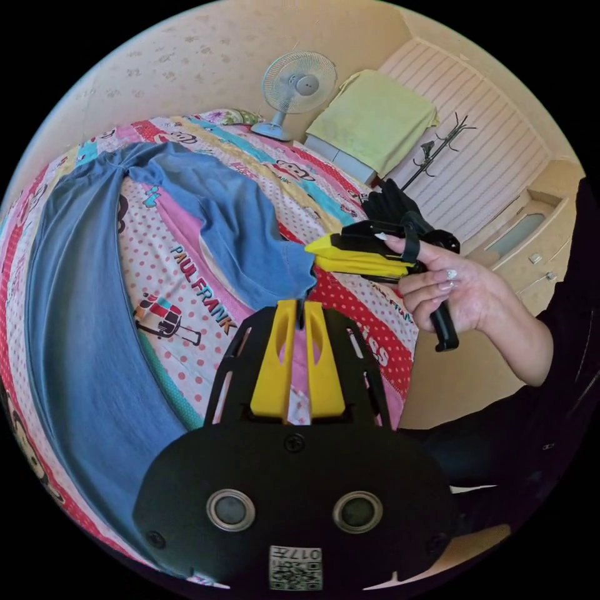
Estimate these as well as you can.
Of the spot at pixel <241, 215> and the spot at pixel <320, 370>, nearest the camera position is the spot at pixel <320, 370>.
Of the spot at pixel <432, 255> and the spot at pixel <157, 310>, nearest the camera position is the spot at pixel <432, 255>.
Of the spot at pixel <188, 407> and the spot at pixel <156, 244>, nearest the camera position is the spot at pixel <188, 407>.
The picture puts the spot at pixel <197, 220> at a depth of 0.289 metres.
The direct distance between the spot at pixel <156, 244> and the spot at pixel <432, 255> works out to 0.397 metres.
In the real scene, the spot at pixel <188, 407> and the spot at pixel <241, 215> are separated by 0.341 metres, point to point.
